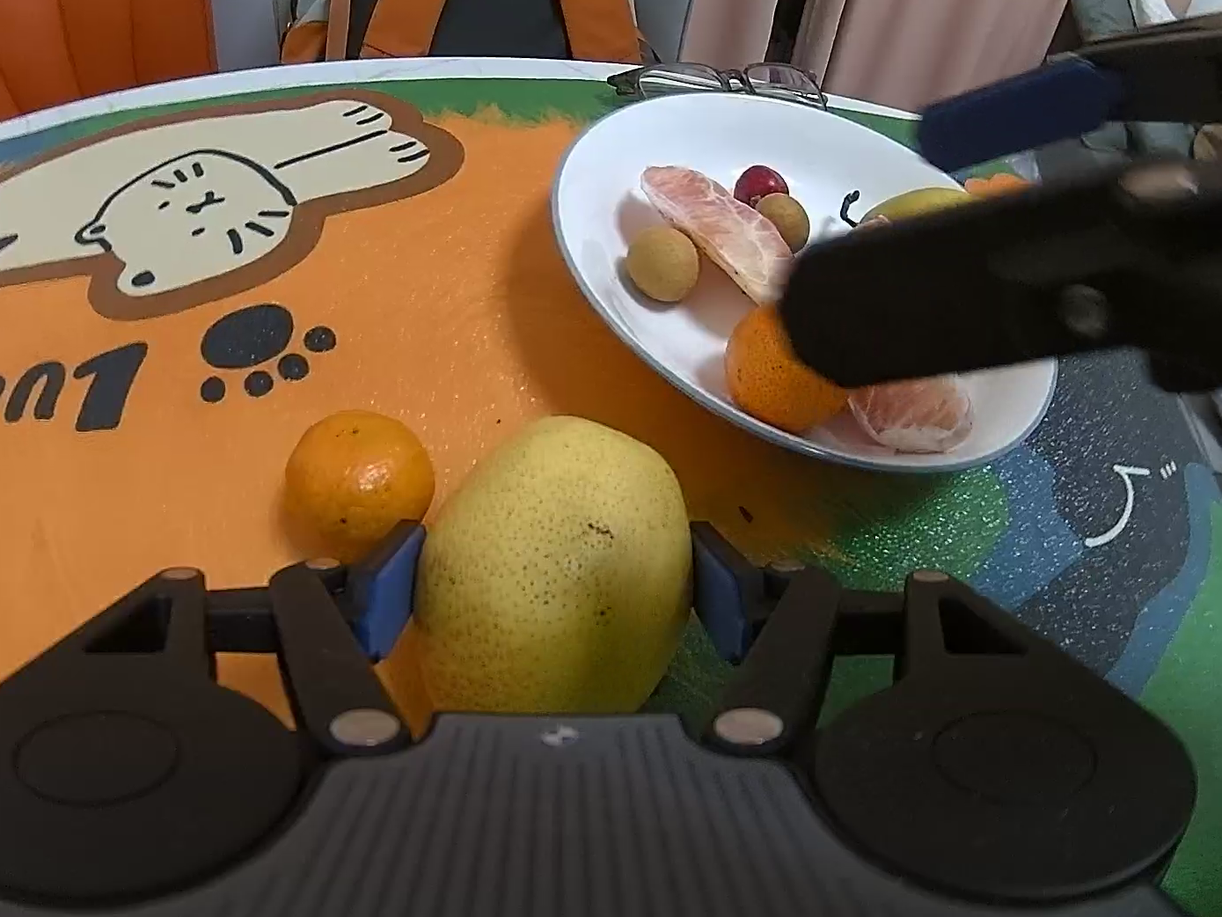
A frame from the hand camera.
### If we want the small brown round fruit at (663, 263) and the orange at (355, 474) less likely to touch, which way should the small brown round fruit at (663, 263) be nudged sideways in the picture, left or right?
Options: left | right
right

### If the orange at (355, 474) and the small brown round fruit at (663, 263) were swept leftward together in the camera's view, which of the orange at (355, 474) or the small brown round fruit at (663, 263) would be at the back, liable to be bumped from behind?
Options: the orange | the small brown round fruit
the small brown round fruit

### Which half of the photo would a careless crop have to discard to lose the part of the white plate at (825, 157), left or right?
Options: left | right
right

